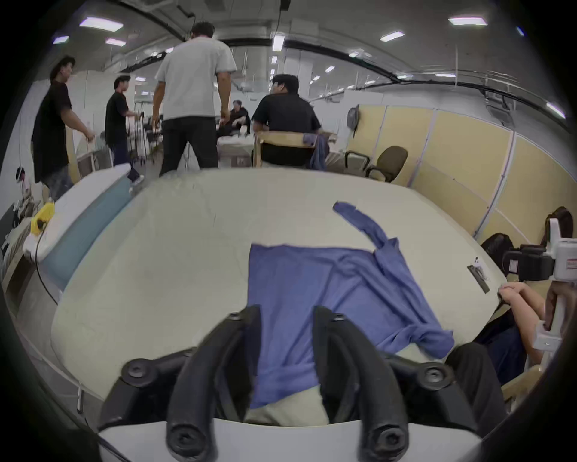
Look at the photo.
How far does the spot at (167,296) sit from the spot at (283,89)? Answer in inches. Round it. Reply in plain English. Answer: Straight-line distance, the spot at (283,89) to the spot at (167,296): 58 inches.
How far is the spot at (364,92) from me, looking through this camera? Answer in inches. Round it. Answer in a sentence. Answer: The spot at (364,92) appears at a camera distance of 99 inches.
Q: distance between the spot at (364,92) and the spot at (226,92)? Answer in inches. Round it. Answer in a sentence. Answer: The straight-line distance between the spot at (364,92) and the spot at (226,92) is 126 inches.
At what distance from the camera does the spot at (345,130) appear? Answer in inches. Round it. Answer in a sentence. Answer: From the viewpoint of this photo, the spot at (345,130) is 125 inches away.
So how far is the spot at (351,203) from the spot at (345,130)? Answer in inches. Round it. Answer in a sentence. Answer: Measured point to point, the spot at (351,203) and the spot at (345,130) are 131 inches apart.
